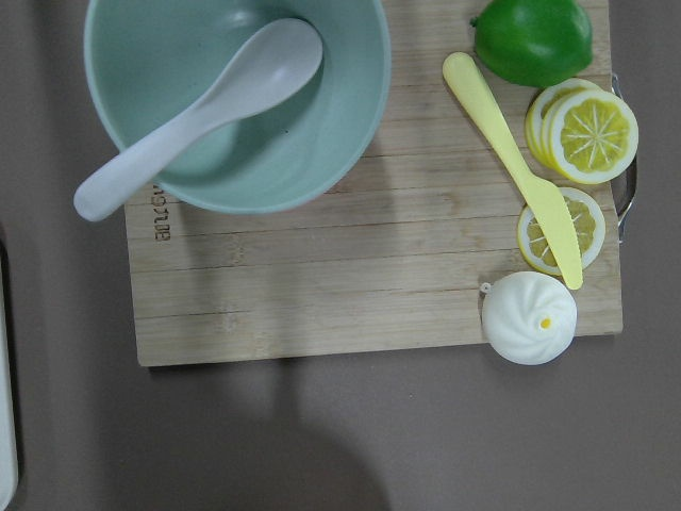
In camera coordinates, the mint bowl near column 309, row 149 has a depth of 26.2 cm.
From the look of it, the wooden board near column 351, row 287 is 32.7 cm from the camera.
The distance from the mint bowl near column 309, row 149 to the wooden board near column 351, row 287 is 10.4 cm.
The photo places the point at column 402, row 86 at a depth of 32.1 cm.
The photo places the point at column 447, row 95 at a depth of 32.2 cm.
The camera is separated from the point at column 448, row 278 by 32.8 cm.
The distance separating the point at column 448, row 278 and the point at column 160, row 366 is roughly 20.7 cm.
The point at column 301, row 335 appears at a camera distance of 32.8 cm.
